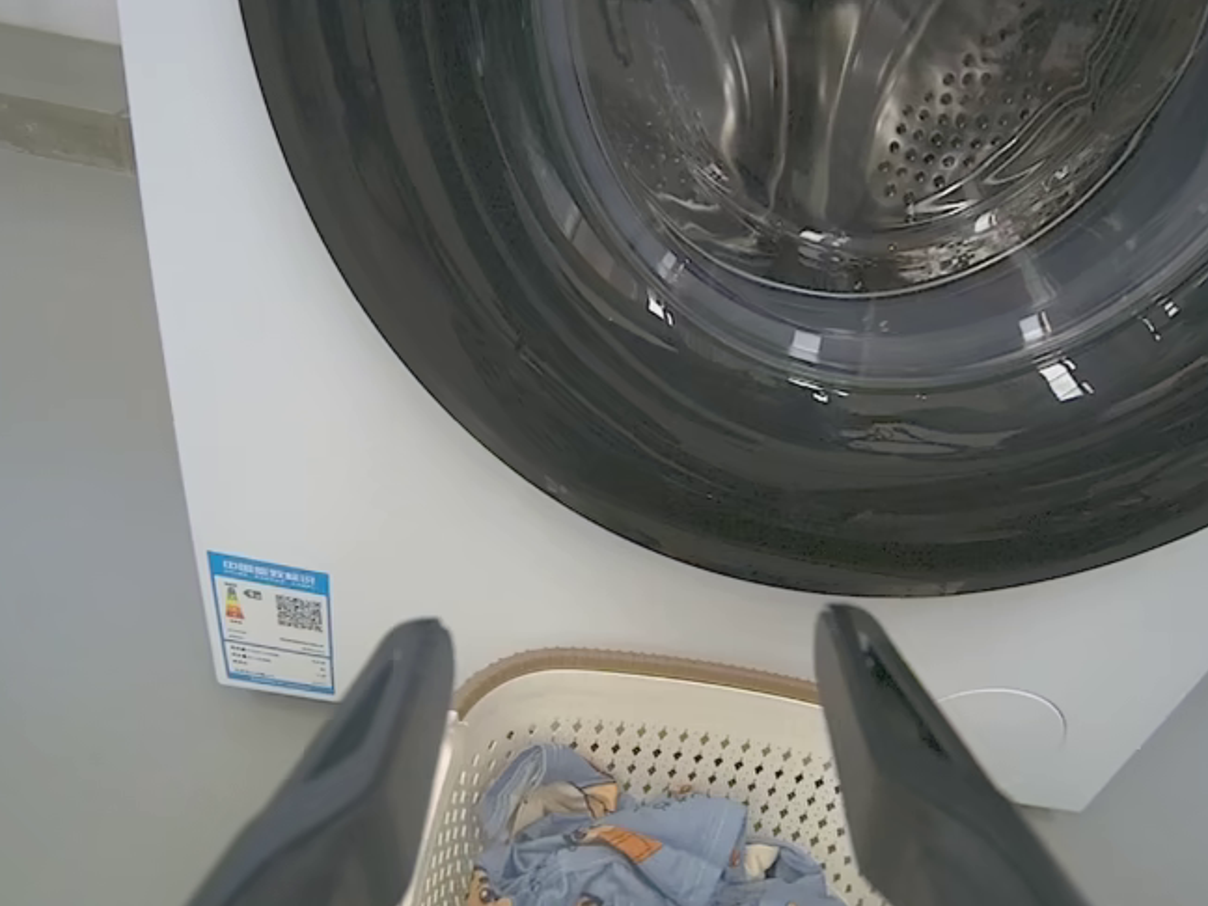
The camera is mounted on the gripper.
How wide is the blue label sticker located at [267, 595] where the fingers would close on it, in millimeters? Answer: ~67 mm
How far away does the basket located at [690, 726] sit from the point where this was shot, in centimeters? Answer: ~50.4 cm
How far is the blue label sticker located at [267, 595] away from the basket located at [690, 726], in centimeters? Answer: ~24.0 cm
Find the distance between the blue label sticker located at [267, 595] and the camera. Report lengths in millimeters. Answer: ~497 mm
